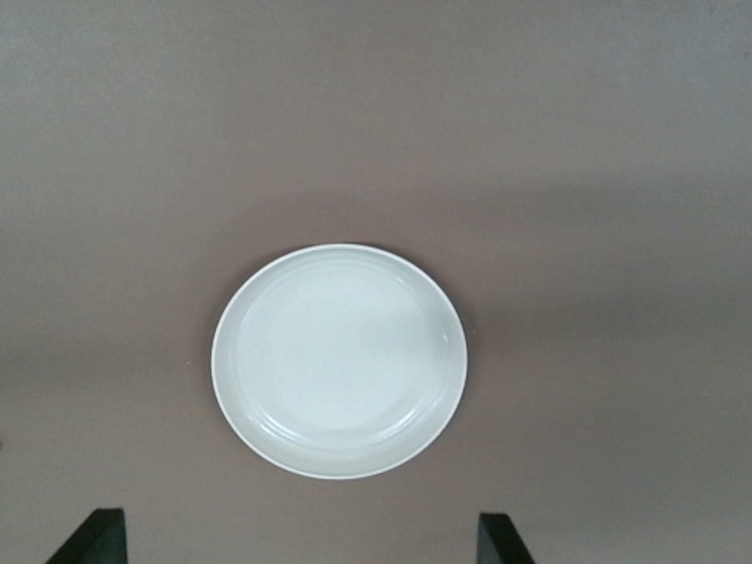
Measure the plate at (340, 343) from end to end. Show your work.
Real size ≈ 19.8 cm
Endpoints: (212, 361), (467, 361)
Apparent size = 467 − 212 = 255 px
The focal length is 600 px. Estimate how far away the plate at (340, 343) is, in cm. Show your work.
Depth = focal length × real size / apparent size = 600 × 19.8 / 255 = 46.6 cm
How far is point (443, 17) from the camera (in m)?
0.410
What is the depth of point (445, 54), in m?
0.418
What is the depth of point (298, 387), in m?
0.487
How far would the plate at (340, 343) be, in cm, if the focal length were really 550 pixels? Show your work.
Depth = focal length × real size / apparent size = 550 × 19.8 / 255 = 42.7 cm
